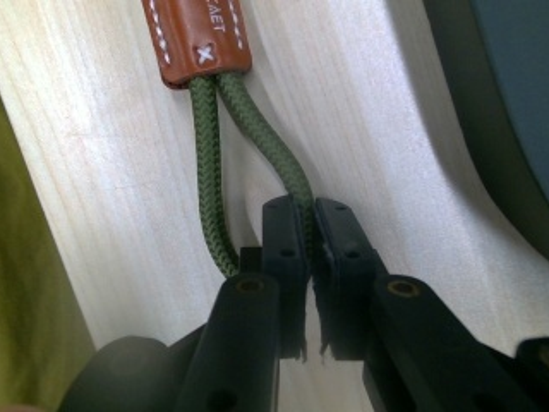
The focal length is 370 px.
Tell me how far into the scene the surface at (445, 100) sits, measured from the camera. 101 mm
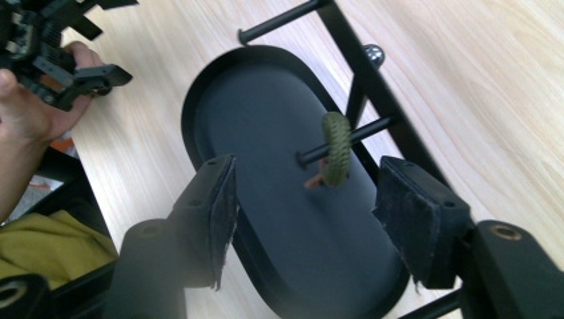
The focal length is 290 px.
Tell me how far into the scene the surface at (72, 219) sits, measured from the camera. 410 mm
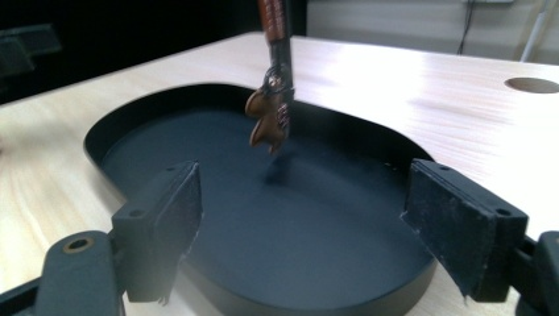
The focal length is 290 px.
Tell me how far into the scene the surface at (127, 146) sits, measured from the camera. 272 mm
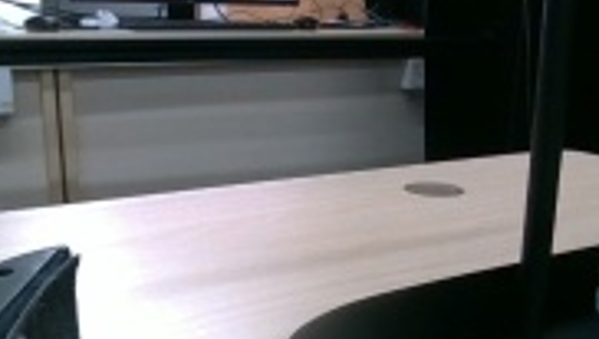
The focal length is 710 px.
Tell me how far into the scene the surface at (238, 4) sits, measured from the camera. 1816 mm
